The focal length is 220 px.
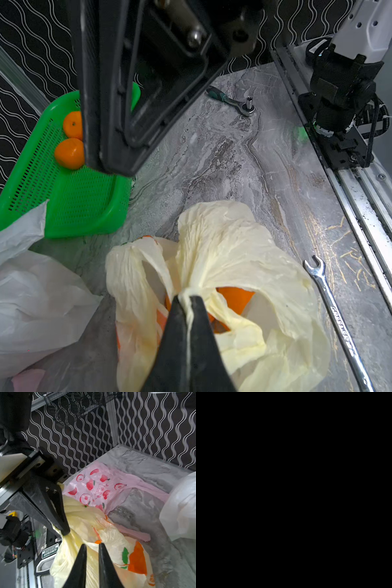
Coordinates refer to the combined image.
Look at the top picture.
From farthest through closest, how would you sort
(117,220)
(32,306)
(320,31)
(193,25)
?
(320,31) > (117,220) > (32,306) > (193,25)

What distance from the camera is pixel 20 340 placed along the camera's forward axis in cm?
27.5

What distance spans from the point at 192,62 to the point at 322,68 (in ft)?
1.164

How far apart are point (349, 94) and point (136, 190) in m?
0.428

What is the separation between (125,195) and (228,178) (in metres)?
0.208

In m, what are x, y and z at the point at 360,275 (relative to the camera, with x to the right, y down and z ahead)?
(0.239, 0.107, 0.328)

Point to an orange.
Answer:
[234, 296]

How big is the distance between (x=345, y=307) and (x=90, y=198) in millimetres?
510

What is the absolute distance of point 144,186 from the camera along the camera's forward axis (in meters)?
0.492

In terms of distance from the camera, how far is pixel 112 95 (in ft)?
0.283

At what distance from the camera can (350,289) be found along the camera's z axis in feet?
1.060

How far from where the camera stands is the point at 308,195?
39.9 cm

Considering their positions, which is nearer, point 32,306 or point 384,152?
point 32,306

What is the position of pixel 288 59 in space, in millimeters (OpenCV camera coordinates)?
(249, -346, 584)

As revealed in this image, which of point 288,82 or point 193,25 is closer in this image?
point 193,25

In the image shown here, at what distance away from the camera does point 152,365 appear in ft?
0.209

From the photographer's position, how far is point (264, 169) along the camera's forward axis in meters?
0.444

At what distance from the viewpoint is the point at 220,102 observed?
0.568m
